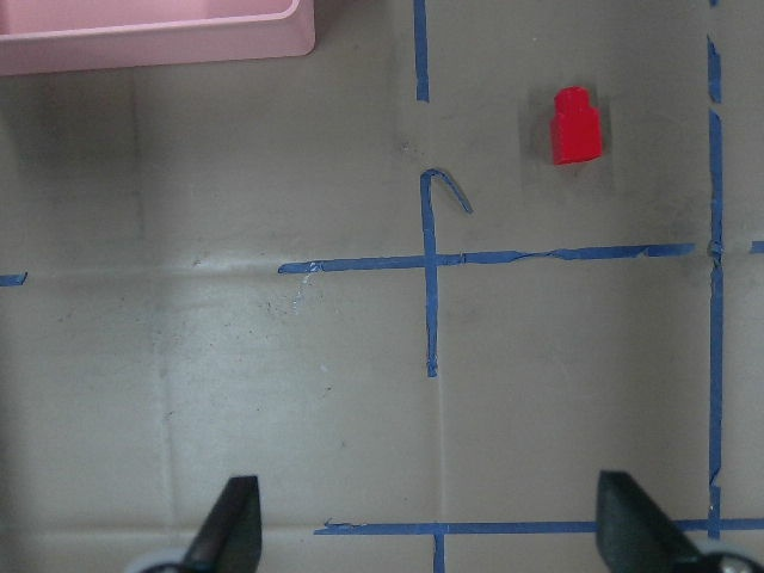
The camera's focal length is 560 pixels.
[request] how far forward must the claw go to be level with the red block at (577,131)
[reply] Around 29.1 cm.
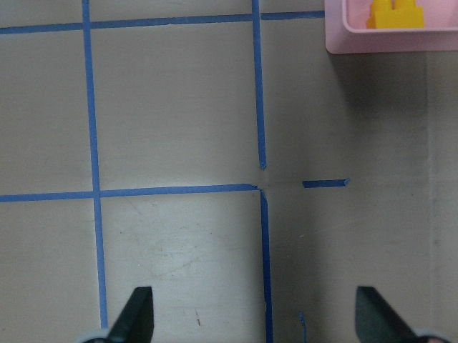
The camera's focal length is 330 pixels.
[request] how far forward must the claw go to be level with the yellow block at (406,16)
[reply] Around 30.9 cm.
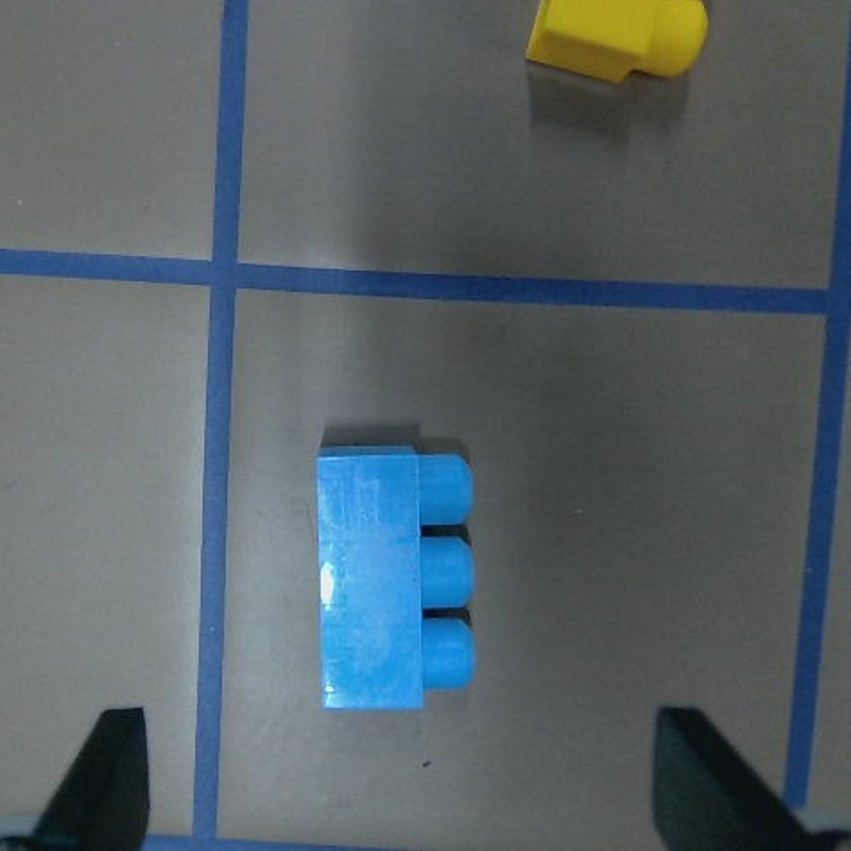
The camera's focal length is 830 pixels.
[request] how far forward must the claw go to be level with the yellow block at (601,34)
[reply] Around 14.5 cm.
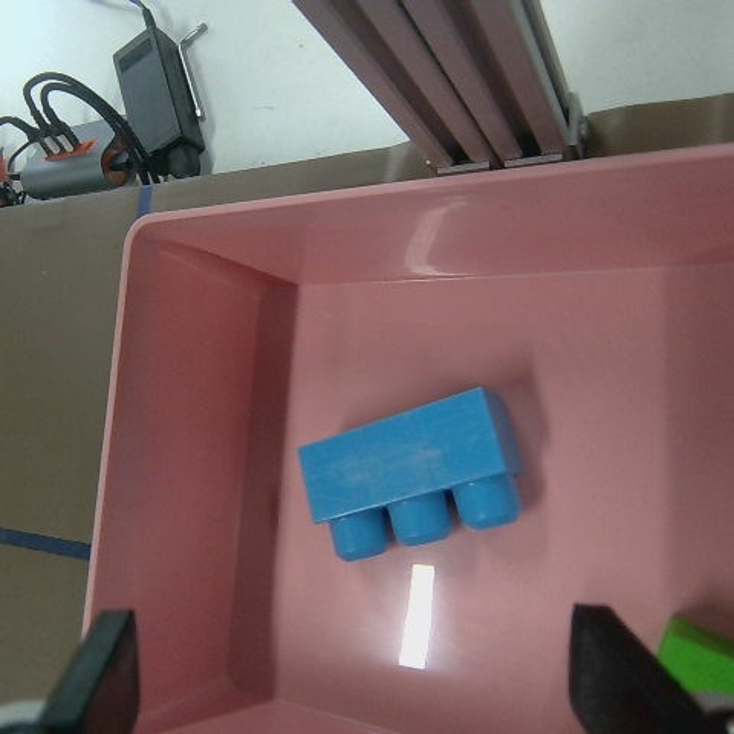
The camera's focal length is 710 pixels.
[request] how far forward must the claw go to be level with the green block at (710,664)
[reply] Around 9.2 cm.
